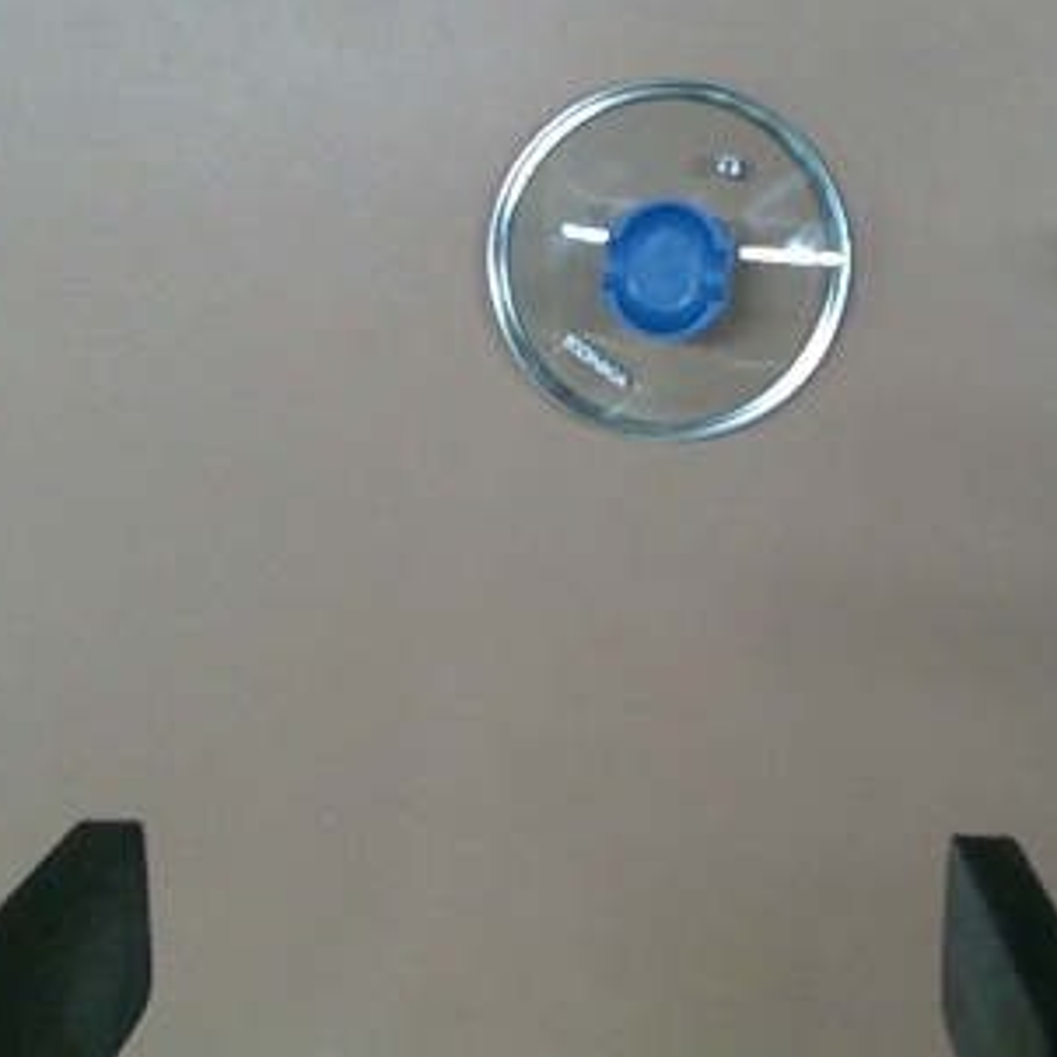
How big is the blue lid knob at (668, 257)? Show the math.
Actual span ≈ 6.0 cm
Endpoints: (661, 338), (674, 202)
Apparent span = √((674 - 661)² + (338 - 202)²) = 137 px
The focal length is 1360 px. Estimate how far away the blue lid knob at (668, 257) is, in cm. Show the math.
Distance = focal length · actual span / apparent span = 1360 · 6.0 / 137 = 59.6 cm
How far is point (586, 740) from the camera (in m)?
0.692
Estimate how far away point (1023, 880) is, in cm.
13.8
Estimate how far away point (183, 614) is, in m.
0.688
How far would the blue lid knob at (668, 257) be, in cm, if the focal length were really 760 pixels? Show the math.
Distance = focal length · actual span / apparent span = 760 · 6.0 / 137 = 33.3 cm
